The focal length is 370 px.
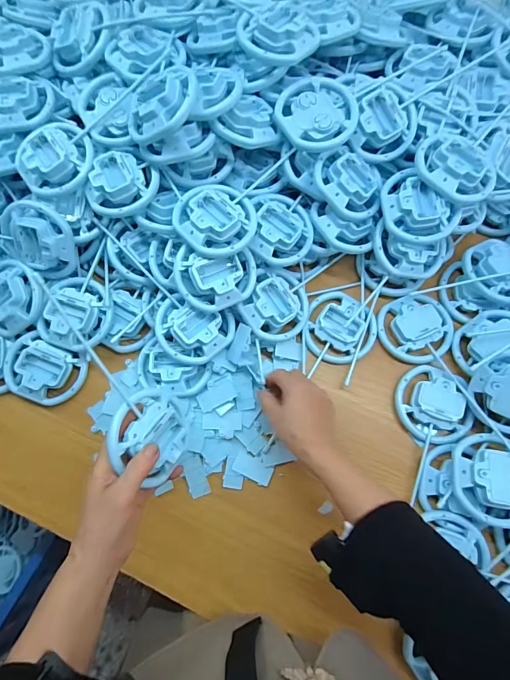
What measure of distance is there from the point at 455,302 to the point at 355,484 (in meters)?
0.336

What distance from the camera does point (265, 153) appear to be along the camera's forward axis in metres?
0.542

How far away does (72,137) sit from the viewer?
0.497 metres

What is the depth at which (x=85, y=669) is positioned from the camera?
318 millimetres

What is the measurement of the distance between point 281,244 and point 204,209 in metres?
0.110

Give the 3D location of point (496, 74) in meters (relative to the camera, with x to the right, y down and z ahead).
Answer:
(0.348, -0.382, 0.537)

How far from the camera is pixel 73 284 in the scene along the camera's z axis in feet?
1.745

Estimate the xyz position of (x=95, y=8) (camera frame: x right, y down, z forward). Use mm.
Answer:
(-221, -461, 518)

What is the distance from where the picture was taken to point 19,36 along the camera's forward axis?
0.520m

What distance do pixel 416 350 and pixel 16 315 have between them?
55.4 cm

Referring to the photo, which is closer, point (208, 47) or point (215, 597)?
point (215, 597)

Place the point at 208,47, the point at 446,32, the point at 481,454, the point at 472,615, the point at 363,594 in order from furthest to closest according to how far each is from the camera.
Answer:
the point at 446,32 → the point at 208,47 → the point at 481,454 → the point at 363,594 → the point at 472,615

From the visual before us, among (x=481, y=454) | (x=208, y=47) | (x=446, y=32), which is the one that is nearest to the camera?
(x=481, y=454)

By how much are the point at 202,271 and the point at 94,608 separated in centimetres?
36.0

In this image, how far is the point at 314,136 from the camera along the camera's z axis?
482 mm

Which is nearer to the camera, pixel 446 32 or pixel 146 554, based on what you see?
pixel 146 554

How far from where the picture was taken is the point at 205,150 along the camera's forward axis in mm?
492

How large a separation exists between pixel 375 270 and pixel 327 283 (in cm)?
7.4

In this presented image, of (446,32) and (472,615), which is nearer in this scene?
(472,615)

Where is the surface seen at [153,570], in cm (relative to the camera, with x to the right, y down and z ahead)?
(-12.4, 28.3, 45.8)

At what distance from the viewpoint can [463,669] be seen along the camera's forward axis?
0.956 ft

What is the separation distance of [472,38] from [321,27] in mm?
256

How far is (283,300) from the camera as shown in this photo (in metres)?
0.509
